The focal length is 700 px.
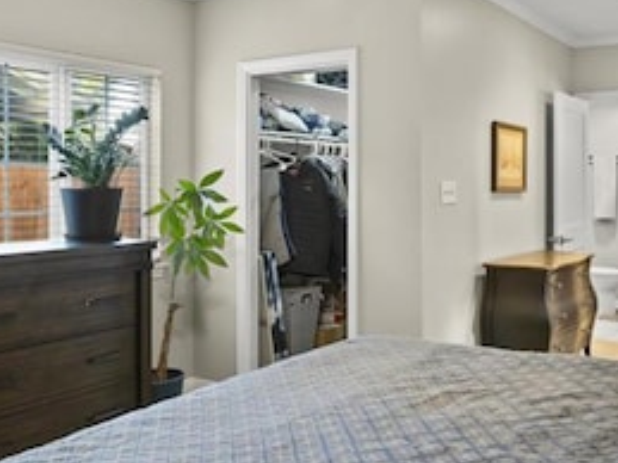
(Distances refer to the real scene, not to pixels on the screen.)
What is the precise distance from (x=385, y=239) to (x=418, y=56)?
99 cm

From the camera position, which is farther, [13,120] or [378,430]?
[13,120]

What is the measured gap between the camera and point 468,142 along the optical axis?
4.04 meters

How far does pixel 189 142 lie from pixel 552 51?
286 centimetres

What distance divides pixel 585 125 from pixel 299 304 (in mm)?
2741

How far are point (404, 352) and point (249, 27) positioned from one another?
2.61 meters

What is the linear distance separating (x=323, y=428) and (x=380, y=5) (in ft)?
8.63

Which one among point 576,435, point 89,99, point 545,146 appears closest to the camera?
point 576,435

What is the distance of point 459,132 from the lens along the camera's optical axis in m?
3.94

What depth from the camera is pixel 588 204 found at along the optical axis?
558 centimetres

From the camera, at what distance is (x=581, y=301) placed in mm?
4540

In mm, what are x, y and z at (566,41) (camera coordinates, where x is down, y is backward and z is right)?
(-1565, -5460, 2133)

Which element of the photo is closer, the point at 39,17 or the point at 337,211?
the point at 39,17

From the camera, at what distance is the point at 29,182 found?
3847 millimetres

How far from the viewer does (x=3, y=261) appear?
3.07m

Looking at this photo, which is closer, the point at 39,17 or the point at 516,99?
the point at 39,17

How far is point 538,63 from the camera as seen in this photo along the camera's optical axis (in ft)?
16.3

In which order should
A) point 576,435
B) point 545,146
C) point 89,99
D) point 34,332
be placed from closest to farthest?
point 576,435, point 34,332, point 89,99, point 545,146

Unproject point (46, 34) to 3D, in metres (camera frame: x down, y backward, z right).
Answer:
(-1.02, -3.79, -1.32)

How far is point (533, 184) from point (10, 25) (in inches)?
134

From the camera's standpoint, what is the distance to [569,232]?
5.19 meters

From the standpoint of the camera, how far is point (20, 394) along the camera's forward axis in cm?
320

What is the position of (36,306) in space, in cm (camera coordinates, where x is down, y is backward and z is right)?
(31, -323, -114)
